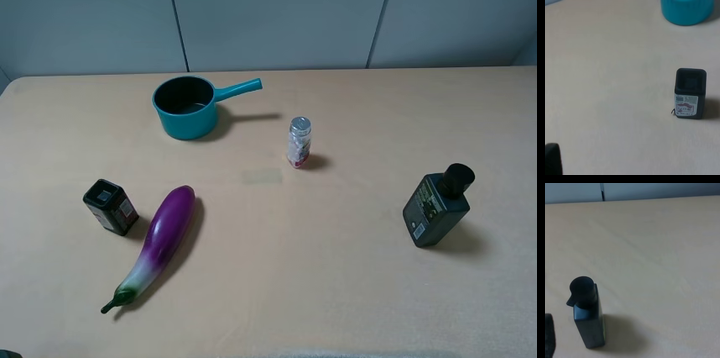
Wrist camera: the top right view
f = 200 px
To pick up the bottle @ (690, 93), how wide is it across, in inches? 1.7 inches.
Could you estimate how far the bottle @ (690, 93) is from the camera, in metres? 0.284 metres.
